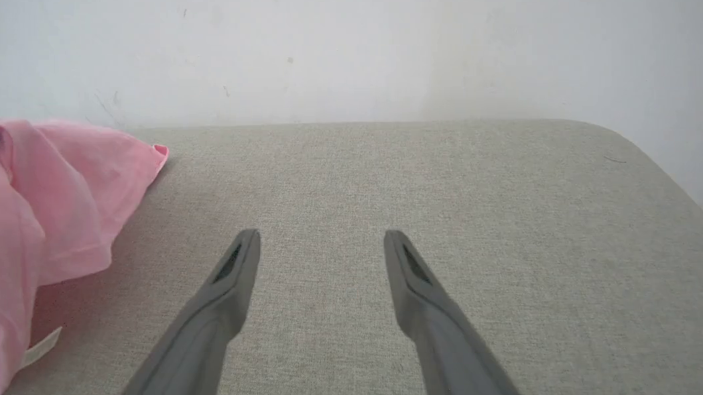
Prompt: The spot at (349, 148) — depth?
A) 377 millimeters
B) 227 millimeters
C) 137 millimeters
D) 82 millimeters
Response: A

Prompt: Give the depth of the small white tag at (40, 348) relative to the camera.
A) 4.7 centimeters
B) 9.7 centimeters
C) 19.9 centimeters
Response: C

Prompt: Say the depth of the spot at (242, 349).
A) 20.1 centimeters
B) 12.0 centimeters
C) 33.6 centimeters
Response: A

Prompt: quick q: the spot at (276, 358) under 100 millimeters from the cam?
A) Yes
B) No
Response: B

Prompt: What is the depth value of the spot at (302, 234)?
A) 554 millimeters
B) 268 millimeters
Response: B

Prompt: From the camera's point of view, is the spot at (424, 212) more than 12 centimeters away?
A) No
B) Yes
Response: B

